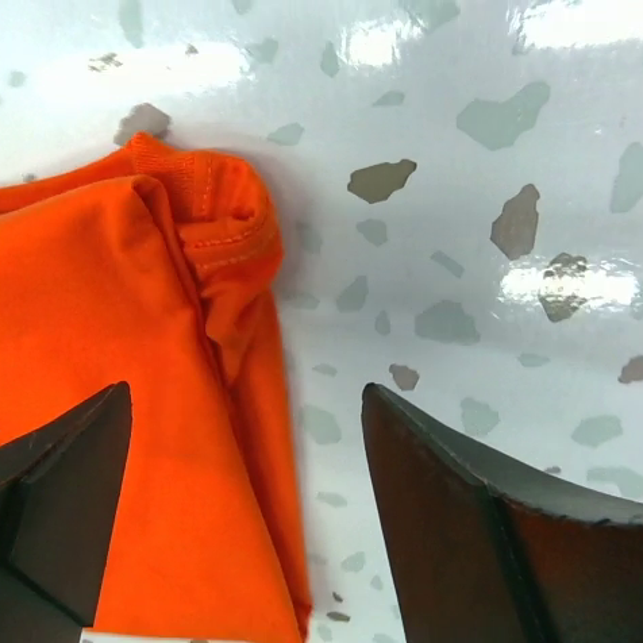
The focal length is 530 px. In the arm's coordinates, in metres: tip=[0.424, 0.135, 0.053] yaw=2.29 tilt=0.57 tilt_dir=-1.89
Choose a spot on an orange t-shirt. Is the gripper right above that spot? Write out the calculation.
Orange t-shirt: at (126, 266)
Going straight down, the gripper lands at: (280, 344)
Offset right in the image ≈ -0.044 m
Offset up in the image ≈ 0.030 m
Image right, in the arm's axes = (cos(yaw), sin(yaw)) = (cos(2.29), sin(2.29)) = (-0.659, 0.752)
Image up, in the arm's axes = (-sin(yaw), cos(yaw)) = (-0.752, -0.659)
Move = offset right * image right + offset up * image up = -0.044 * (-0.659, 0.752) + 0.030 * (-0.752, -0.659) = (0.006, -0.053) m
New position = tip + move = (0.424, 0.135) + (0.006, -0.053) = (0.430, 0.082) m
Distance to move = sqrt(0.006^2 + (-0.053)^2) = 0.053 m
Lined up (within 0.02 m)? 0.053 >= 0.02, so no
